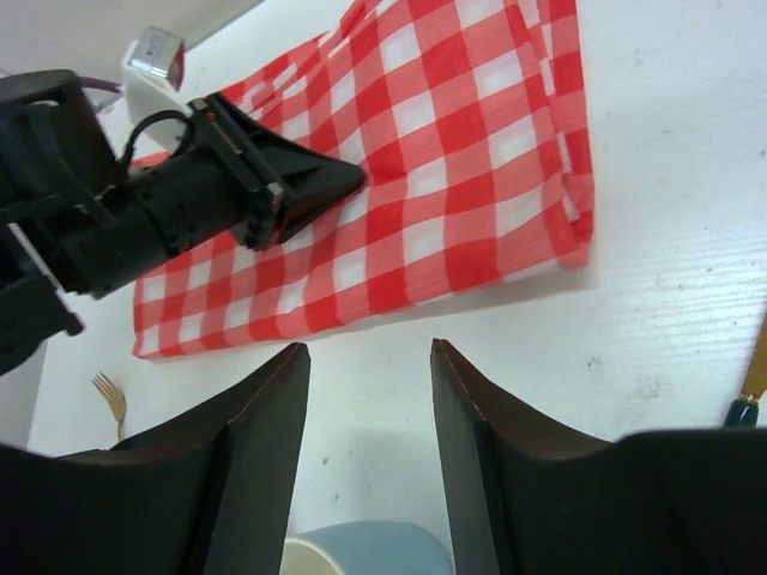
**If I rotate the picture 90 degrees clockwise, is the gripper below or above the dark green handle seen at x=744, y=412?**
Above.

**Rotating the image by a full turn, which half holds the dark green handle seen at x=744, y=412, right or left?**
Right.

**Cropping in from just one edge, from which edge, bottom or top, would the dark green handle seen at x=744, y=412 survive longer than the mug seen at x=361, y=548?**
Bottom.

